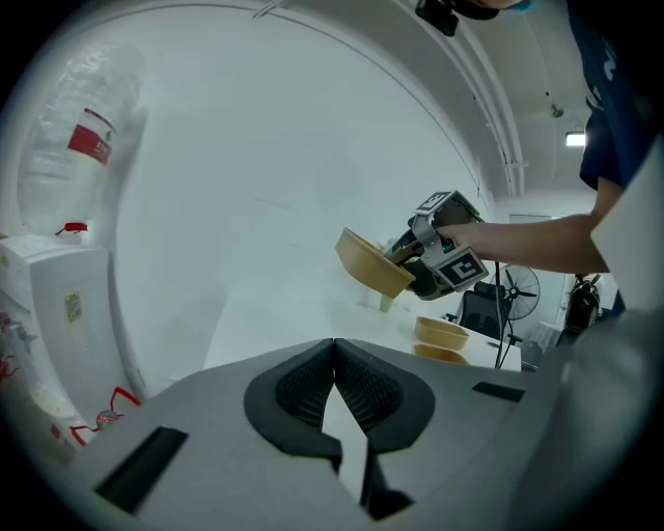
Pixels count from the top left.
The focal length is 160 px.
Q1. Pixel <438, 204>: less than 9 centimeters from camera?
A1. no

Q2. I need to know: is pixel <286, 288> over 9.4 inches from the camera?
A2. yes

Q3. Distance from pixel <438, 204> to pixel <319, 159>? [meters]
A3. around 0.466 meters

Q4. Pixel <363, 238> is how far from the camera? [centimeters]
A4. around 64.9 centimeters

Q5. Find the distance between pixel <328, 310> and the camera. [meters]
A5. around 0.533 meters

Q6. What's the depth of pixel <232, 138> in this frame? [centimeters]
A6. around 36.0 centimeters

